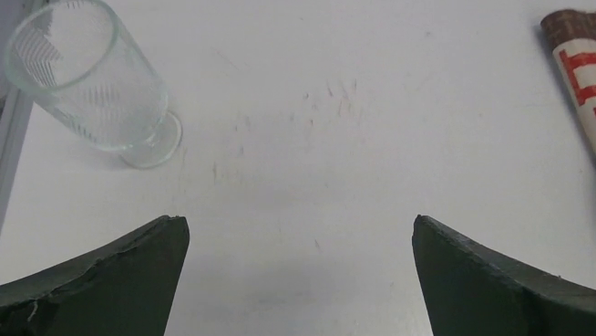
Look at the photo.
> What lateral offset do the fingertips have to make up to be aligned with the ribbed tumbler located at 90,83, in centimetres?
11.3 left
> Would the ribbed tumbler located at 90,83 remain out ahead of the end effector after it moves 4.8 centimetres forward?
Yes.
